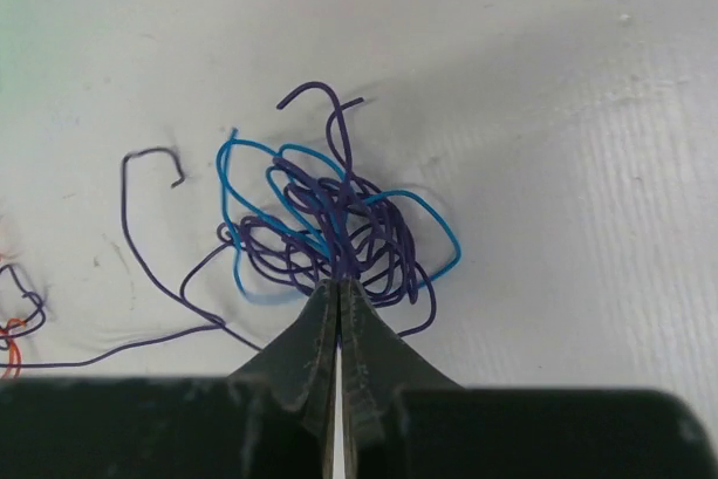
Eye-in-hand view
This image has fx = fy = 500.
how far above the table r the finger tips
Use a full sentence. To bring its tips level with the table, the hand must descend 0.055 m.
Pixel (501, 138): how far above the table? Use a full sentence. Relative to the table, the height of pixel (501, 138) is 0.000 m.
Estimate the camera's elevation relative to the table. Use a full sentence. The camera is 0.190 m above the table.
